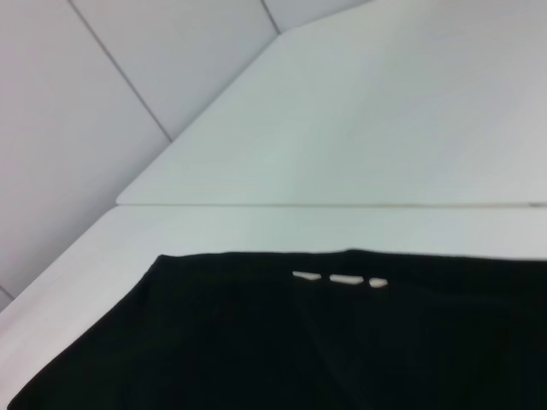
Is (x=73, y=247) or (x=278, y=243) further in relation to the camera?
(x=73, y=247)

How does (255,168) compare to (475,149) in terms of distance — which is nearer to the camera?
(475,149)

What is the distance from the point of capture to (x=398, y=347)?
0.365 meters

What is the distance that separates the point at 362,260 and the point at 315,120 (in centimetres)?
34.1

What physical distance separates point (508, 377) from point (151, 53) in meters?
0.888

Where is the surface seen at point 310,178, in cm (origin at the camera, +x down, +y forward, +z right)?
(-3.4, 62.8, 3.9)

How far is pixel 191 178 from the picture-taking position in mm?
825

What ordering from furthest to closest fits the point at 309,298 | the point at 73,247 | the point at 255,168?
the point at 73,247
the point at 255,168
the point at 309,298

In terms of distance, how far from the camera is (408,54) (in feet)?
2.517

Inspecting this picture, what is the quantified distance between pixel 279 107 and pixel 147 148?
0.301 metres

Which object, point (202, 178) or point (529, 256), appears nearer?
point (529, 256)

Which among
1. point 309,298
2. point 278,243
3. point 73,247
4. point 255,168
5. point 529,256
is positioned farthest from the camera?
point 73,247

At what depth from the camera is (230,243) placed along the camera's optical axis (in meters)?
0.605

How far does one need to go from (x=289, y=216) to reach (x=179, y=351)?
0.632ft

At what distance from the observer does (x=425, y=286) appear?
402 mm

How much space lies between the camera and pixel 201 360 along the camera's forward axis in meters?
0.455

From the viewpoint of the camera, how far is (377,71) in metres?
0.781

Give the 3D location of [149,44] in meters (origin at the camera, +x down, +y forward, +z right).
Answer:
(-0.312, 1.003, -0.247)

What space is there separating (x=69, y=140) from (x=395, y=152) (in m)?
0.602

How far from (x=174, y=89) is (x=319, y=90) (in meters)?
0.349

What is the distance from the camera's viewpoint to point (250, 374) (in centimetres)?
41.3

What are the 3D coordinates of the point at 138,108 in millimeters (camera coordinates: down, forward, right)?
(-190, 998, -268)

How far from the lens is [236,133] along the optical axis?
2.890 ft
